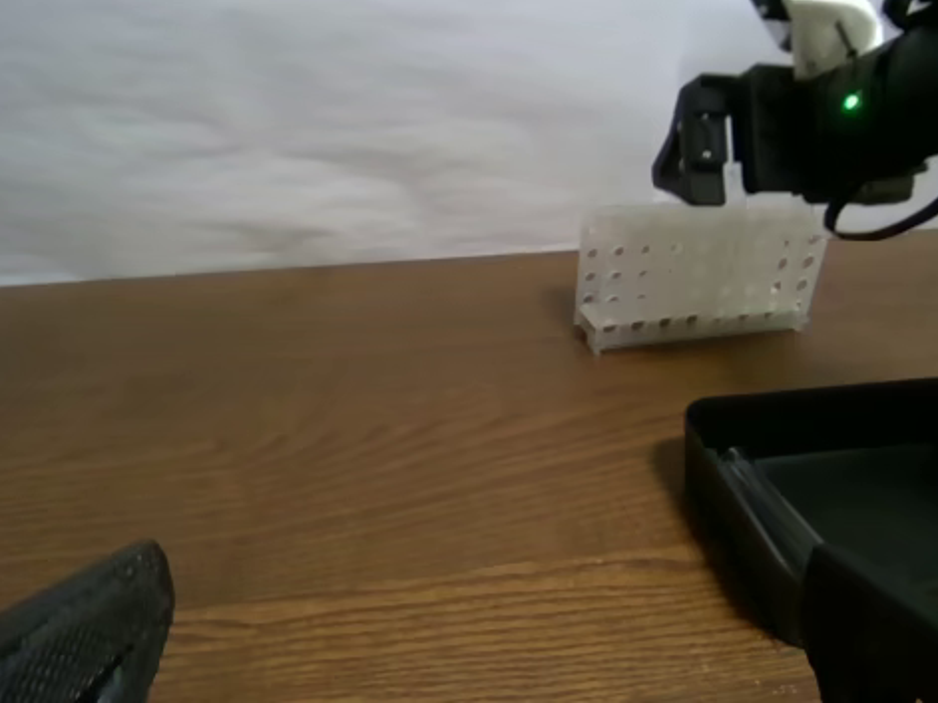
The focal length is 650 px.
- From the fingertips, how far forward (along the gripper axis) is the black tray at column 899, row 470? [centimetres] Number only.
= 24.1
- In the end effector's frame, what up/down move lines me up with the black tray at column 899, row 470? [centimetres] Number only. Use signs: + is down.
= 15.4
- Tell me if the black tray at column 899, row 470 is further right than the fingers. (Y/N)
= Y
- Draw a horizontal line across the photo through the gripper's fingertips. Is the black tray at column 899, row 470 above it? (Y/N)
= Y
